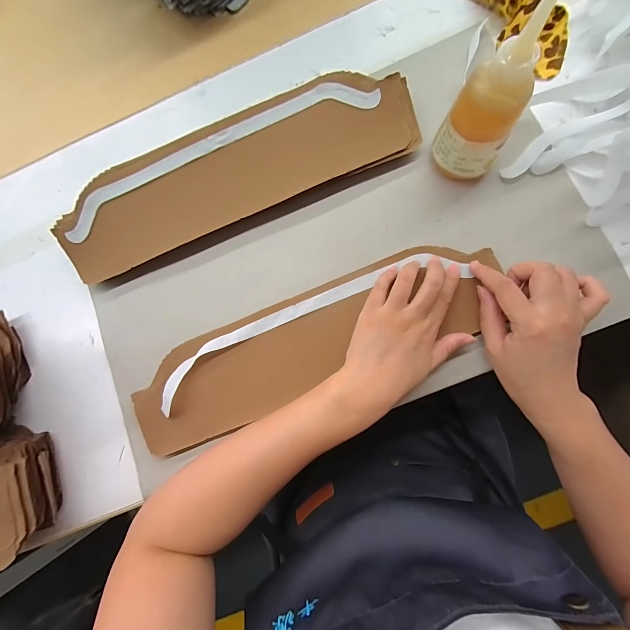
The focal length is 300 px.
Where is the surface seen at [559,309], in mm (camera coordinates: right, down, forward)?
(210, -4, 258)

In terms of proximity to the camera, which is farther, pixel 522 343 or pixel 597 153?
pixel 597 153

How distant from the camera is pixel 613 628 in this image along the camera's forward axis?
175mm

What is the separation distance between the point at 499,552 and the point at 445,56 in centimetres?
49.7

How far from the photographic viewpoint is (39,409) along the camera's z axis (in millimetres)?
360

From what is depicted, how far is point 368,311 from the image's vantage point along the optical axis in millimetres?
290

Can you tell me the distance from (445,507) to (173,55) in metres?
0.62

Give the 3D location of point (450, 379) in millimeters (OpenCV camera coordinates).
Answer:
(139, 66, 308)

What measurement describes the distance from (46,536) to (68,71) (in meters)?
0.56

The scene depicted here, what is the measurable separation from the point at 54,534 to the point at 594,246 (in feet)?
2.09

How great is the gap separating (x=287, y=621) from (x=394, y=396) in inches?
7.63

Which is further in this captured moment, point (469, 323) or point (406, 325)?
point (469, 323)

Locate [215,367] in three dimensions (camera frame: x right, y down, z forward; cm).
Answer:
(-10.8, 5.8, 32.8)

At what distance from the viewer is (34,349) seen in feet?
1.21

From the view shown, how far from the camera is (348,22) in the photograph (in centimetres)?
37.0

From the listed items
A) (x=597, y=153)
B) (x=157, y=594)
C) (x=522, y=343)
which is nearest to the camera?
(x=157, y=594)

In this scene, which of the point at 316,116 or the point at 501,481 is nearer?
the point at 316,116

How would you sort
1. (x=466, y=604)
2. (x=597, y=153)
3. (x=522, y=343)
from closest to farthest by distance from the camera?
1. (x=466, y=604)
2. (x=522, y=343)
3. (x=597, y=153)

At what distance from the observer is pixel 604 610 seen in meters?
0.18

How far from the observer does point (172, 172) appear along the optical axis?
34.6 centimetres

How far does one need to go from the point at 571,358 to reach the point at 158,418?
41.0 cm

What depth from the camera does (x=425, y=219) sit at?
333 mm

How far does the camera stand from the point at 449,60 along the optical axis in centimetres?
34.8
